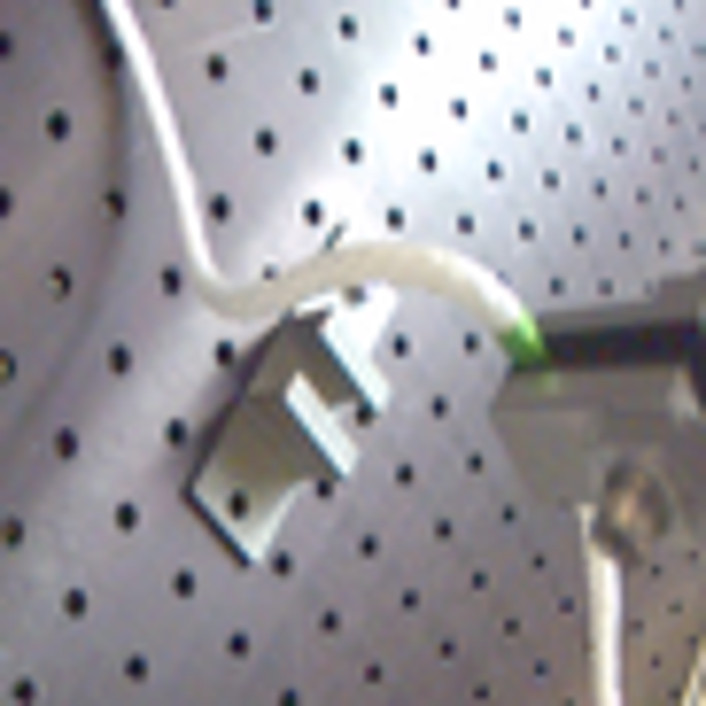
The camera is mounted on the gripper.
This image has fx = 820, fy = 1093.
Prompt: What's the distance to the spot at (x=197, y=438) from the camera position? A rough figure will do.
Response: 0.24 metres from the camera.

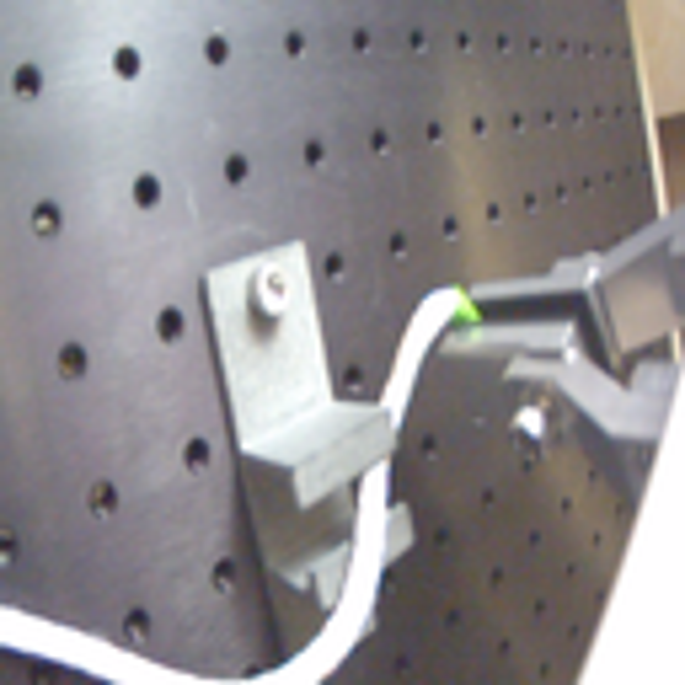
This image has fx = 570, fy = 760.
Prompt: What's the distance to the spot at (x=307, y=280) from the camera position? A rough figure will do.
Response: 0.15 metres from the camera.

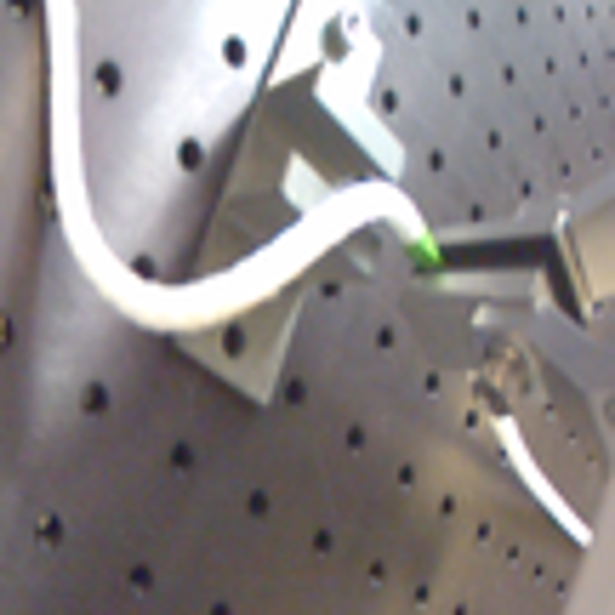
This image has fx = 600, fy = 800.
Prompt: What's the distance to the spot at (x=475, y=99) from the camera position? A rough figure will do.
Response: 0.20 metres from the camera.

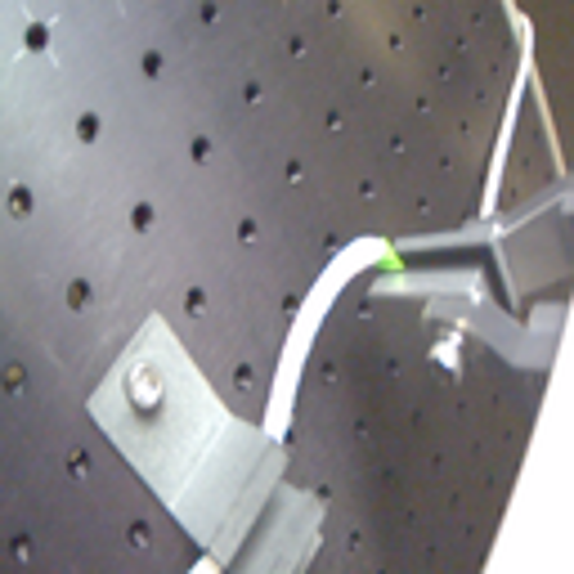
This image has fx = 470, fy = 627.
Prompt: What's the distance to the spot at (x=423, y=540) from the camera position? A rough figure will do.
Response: 0.20 metres from the camera.

